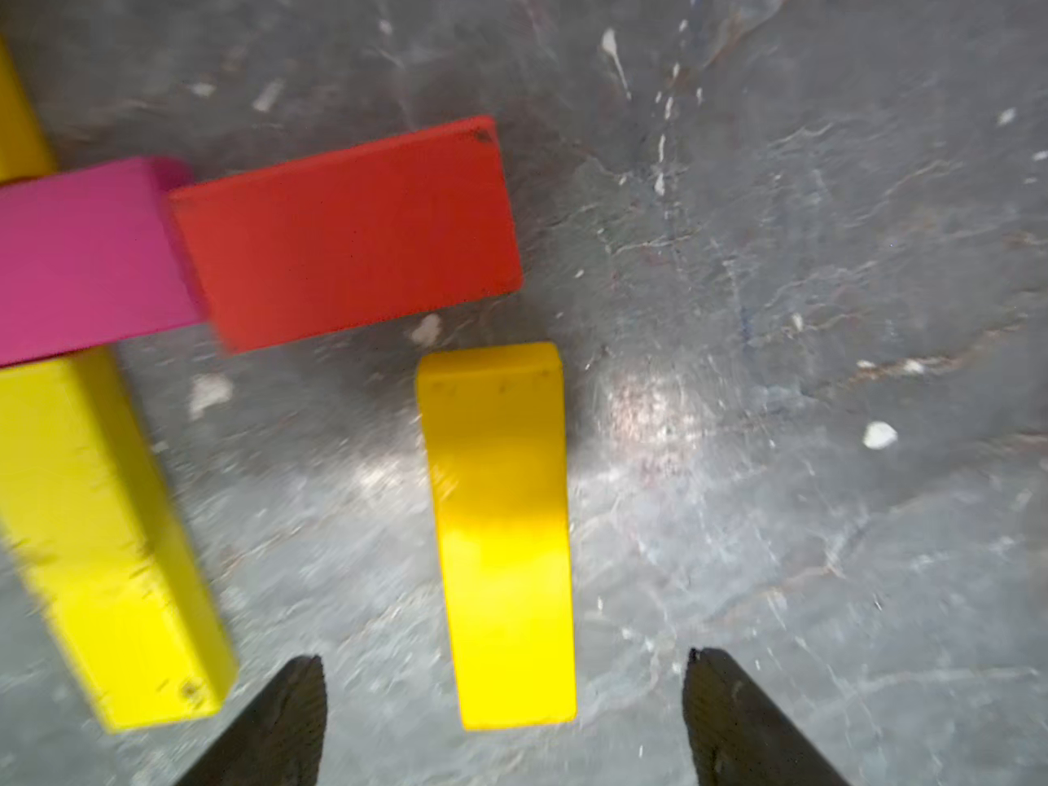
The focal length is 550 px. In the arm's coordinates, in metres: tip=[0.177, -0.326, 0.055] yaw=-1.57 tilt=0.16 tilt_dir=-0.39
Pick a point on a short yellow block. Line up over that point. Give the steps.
Short yellow block: at (499, 532)
Spot straight below the gripper: (496, 577)
Offset right in the image ≈ 0.001 m
Offset up in the image ≈ 0.011 m
Image right, in the arm's axes = (cos(yaw), sin(yaw)) = (cos(-1.57), sin(-1.57)) = (0.001, -1.000)
Image up, in the arm's axes = (-sin(yaw), cos(yaw)) = (1.000, 0.001)
Move = offset right * image right + offset up * image up = 0.001 * (0.001, -1.000) + 0.011 * (1.000, 0.001) = (0.011, -0.001) m
Goal = tip + move = (0.177, -0.326) + (0.011, -0.001) = (0.188, -0.327) m
Distance to move = sqrt(0.011^2 + (-0.001)^2) = 0.011 m
Already lined up (within 0.02 m)? 0.011 < 0.02, so yes
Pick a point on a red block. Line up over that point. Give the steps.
Red block: at (350, 233)
Spot straight below the gripper: (496, 577)
Offset right in the image ≈ -0.026 m
Offset up in the image ≈ 0.071 m
Image right, in the arm's axes = (cos(yaw), sin(yaw)) = (cos(-1.57), sin(-1.57)) = (0.001, -1.000)
Image up, in the arm's axes = (-sin(yaw), cos(yaw)) = (1.000, 0.001)
Move = offset right * image right + offset up * image up = -0.026 * (0.001, -1.000) + 0.071 * (1.000, 0.001) = (0.071, 0.026) m
Goal = tip + move = (0.177, -0.326) + (0.071, 0.026) = (0.248, -0.300) m
Distance to move = sqrt(0.071^2 + 0.026^2) = 0.076 m
Already lined up (within 0.02 m)? 0.076 >= 0.02, so no
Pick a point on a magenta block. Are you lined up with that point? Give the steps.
Magenta block: at (12, 270)
Spot straight below the gripper: (496, 577)
Offset right in the image ≈ -0.087 m
Offset up in the image ≈ 0.066 m
Image right, in the arm's axes = (cos(yaw), sin(yaw)) = (cos(-1.57), sin(-1.57)) = (0.001, -1.000)
Image up, in the arm's axes = (-sin(yaw), cos(yaw)) = (1.000, 0.001)
Move = offset right * image right + offset up * image up = -0.087 * (0.001, -1.000) + 0.066 * (1.000, 0.001) = (0.066, 0.087) m
Goal = tip + move = (0.177, -0.326) + (0.066, 0.087) = (0.243, -0.239) m
Distance to move = sqrt(0.066^2 + 0.087^2) = 0.109 m
Lined up (within 0.02 m)? 0.109 >= 0.02, so no
